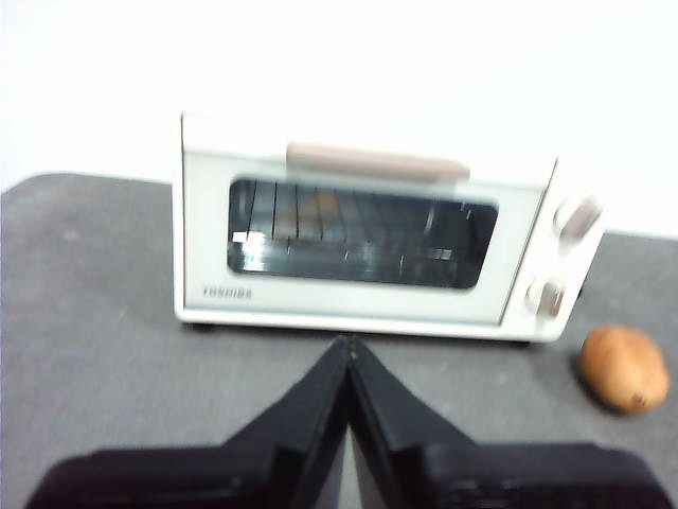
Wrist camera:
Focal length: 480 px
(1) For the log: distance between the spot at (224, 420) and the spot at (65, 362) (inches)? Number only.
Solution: 5.8
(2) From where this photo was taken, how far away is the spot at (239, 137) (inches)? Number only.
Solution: 13.7
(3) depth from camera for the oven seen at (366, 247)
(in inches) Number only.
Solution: 16.2
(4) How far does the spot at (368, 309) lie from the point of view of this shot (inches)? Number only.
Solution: 17.3
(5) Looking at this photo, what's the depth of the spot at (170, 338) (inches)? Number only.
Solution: 17.3
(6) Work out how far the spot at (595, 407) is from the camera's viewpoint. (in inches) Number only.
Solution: 17.0
